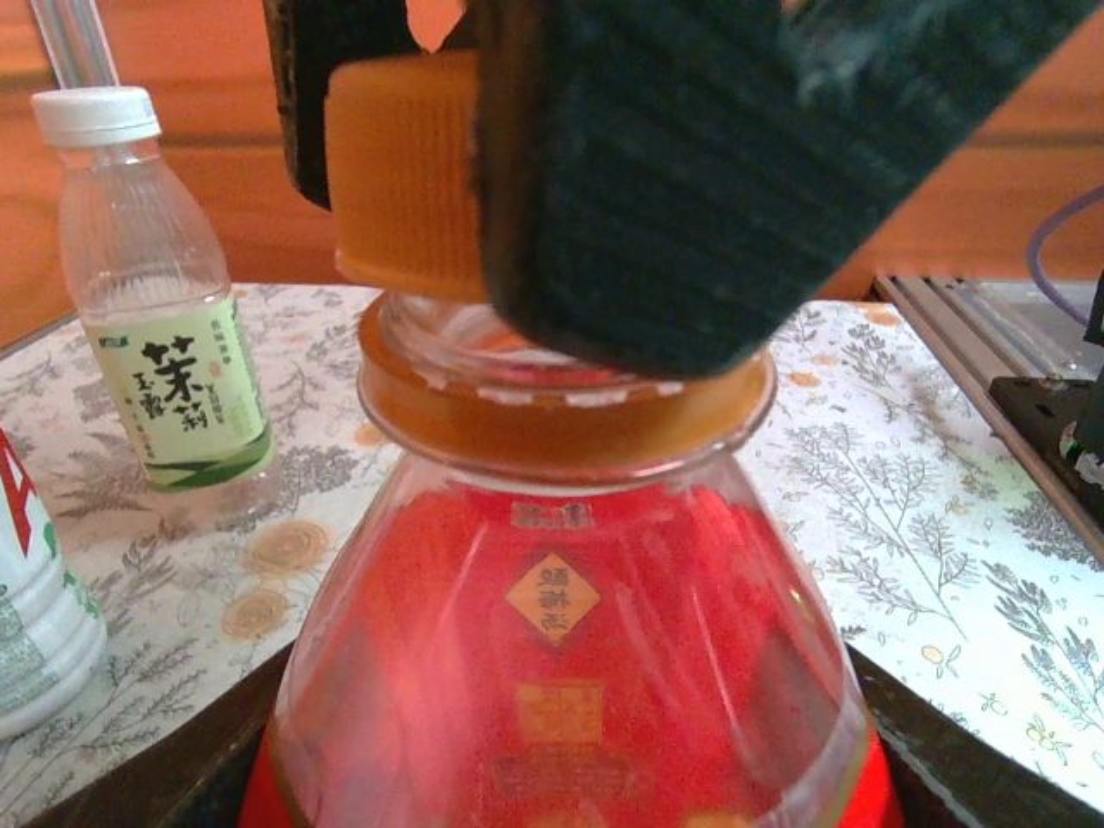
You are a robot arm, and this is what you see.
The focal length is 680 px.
### Say the white cap at pixel [94, 116] is blown leftward. Does it drift toward the middle or the edge of the image?
the edge

### If the white cap at pixel [94, 116] is ranked as more distant from the camera than the ribbed orange-gold cap at pixel [416, 173], is that ranking wrong or correct?
correct

### To line the ribbed orange-gold cap at pixel [416, 173] up horizontally with the white cap at pixel [94, 116] in the image, which way should it slide, left or right?
left

### If the rule is 'grab the ribbed orange-gold cap at pixel [416, 173] unless it is farther from the camera than the white cap at pixel [94, 116]', should the ribbed orange-gold cap at pixel [416, 173] be grabbed?
yes

